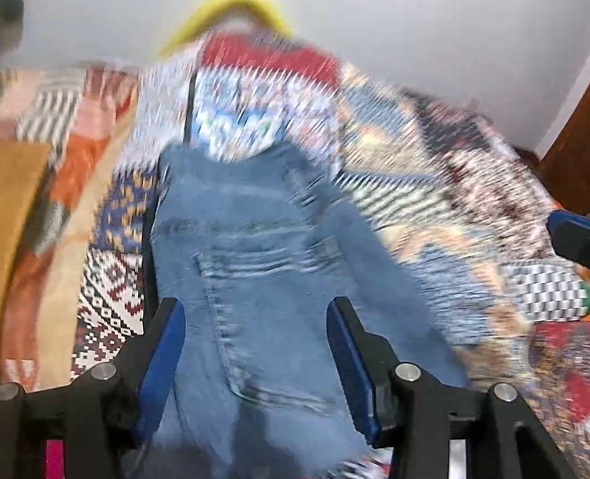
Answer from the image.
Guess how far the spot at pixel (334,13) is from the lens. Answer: 110.3 cm
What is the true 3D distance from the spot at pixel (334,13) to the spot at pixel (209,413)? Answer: 134.3 cm
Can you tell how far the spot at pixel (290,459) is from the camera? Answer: 18.5 cm
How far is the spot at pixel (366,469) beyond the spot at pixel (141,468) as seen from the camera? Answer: 4.7 cm
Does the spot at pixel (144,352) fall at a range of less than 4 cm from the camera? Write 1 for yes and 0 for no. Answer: 0
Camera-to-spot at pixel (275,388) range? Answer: 20.9 cm
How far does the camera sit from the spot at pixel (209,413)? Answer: 19.1 cm
